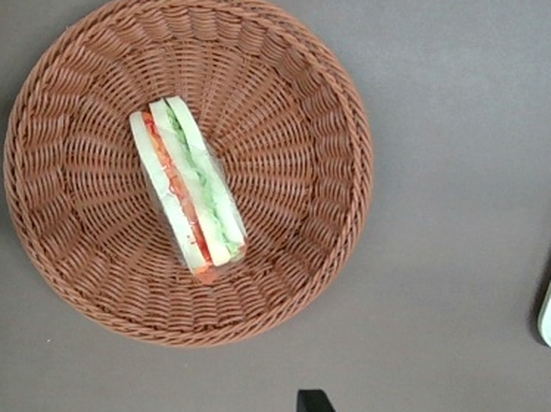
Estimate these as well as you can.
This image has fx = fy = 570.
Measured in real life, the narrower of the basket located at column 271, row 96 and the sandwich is the sandwich.
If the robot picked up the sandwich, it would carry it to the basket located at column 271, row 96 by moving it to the right in the frame.
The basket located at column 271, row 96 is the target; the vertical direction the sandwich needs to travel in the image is up.
